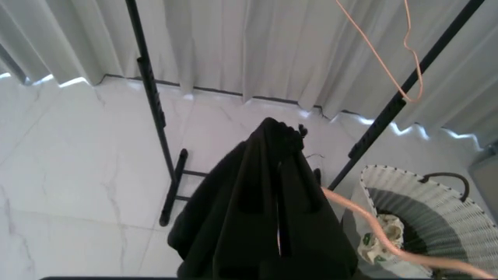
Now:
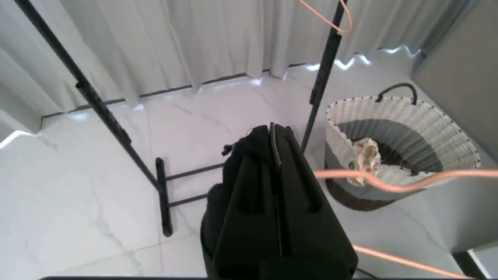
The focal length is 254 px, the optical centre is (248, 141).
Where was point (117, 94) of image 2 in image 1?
[175, 78]
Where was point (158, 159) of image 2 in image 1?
[184, 151]
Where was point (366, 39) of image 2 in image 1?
[431, 113]
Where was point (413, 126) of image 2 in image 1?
[453, 223]
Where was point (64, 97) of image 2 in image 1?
[129, 65]
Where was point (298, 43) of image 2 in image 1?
[359, 93]
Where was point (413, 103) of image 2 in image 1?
[461, 200]
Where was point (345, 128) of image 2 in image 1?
[375, 195]
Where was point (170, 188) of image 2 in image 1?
[183, 182]
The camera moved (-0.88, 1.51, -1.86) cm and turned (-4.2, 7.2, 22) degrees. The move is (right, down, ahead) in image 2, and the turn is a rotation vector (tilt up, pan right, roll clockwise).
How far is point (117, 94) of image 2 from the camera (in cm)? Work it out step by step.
In image 1: (175, 78)
Lens distortion: small
Corrected for the turn = (175, 78) rotated by (4.2, -7.2, -22) degrees = (114, 95)
Disparity in x = 114 - 117 = -3 px, too small to triangulate
Depth: about 150.8 cm
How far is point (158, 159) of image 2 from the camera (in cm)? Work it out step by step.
In image 1: (184, 151)
Lens distortion: small
Corrected for the turn = (184, 151) rotated by (4.2, -7.2, -22) degrees = (155, 163)
Disparity in y = 163 - 159 = 4 px, too small to triangulate
Depth: about 131.0 cm
